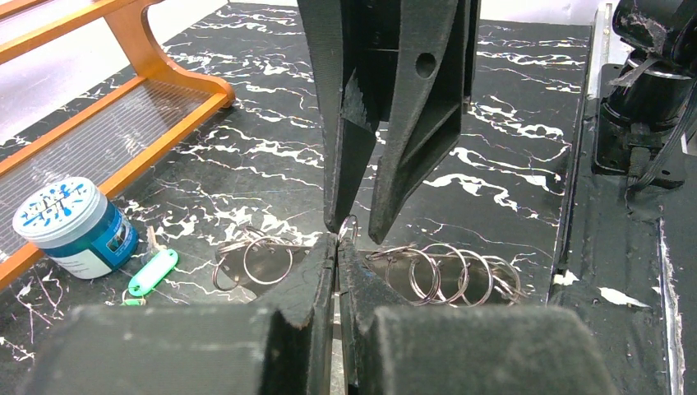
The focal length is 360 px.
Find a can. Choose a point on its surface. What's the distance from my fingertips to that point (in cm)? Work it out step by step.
Where the fingertips would meet: pixel (336, 243), depth: about 14.9 cm
Can: pixel (68, 220), depth: about 27.7 cm
Forward = object depth - fingertip depth = 27.7 - 14.9 = 12.8 cm
Right of the fingertips: about -21.3 cm
Down from the fingertips: about -0.3 cm
Straight-line distance = sqrt(forward^2 + right^2 + down^2) = sqrt(12.8^2 + (-21.3)^2 + (-0.3)^2) = 24.9 cm
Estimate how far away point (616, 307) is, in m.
0.253
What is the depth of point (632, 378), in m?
0.223
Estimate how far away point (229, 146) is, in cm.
43.1
